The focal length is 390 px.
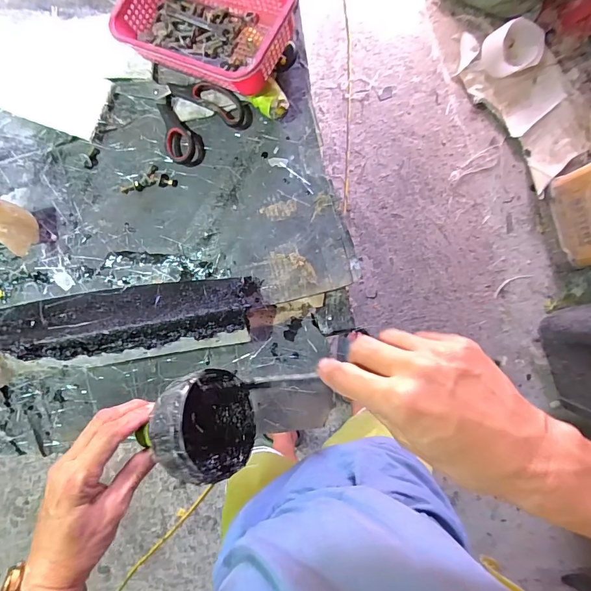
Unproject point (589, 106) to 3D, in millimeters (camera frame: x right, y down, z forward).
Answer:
(971, -626, 1275)

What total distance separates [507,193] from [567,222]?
210 millimetres

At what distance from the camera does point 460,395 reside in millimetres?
217

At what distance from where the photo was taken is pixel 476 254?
1308 mm

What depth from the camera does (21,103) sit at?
552 mm

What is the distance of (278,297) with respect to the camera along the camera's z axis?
50.6 centimetres

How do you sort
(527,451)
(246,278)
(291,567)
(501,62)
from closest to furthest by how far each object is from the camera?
(527,451) < (291,567) < (246,278) < (501,62)

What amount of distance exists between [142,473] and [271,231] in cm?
31.1

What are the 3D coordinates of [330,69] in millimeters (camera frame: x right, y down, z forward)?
(123, -787, 1343)

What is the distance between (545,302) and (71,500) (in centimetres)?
141.0

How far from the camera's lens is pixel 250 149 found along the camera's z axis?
512 mm

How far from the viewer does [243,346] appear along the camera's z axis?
522mm

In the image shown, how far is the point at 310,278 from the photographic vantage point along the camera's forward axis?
49.7 centimetres

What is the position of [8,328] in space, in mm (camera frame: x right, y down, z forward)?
(-372, 43, 499)

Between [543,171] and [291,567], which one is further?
[543,171]

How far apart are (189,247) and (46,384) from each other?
0.281 m

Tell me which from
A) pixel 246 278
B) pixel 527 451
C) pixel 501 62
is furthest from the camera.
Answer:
pixel 501 62

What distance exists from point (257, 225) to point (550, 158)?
126.4 cm

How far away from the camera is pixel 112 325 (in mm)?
470

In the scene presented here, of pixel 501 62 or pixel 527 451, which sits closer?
pixel 527 451

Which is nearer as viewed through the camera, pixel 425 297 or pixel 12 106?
pixel 12 106

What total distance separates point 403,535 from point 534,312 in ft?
3.949

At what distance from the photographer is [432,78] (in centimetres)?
132.9
